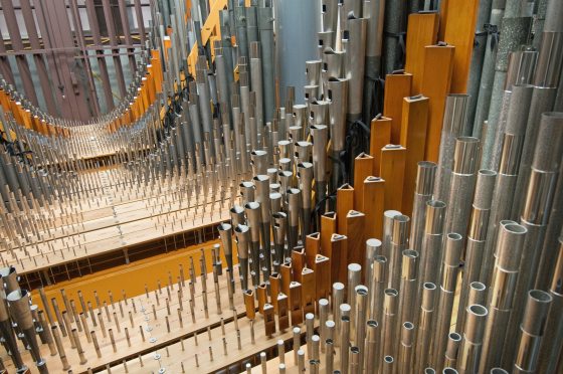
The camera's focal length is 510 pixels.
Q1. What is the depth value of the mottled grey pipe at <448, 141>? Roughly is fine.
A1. It's 137 centimeters away.

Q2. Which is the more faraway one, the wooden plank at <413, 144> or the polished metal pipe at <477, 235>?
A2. That would be the wooden plank.

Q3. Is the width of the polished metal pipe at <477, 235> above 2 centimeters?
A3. Yes.

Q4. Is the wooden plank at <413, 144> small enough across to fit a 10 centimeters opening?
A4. Yes.

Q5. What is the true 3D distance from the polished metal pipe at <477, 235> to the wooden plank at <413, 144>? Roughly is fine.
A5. ~46 centimeters

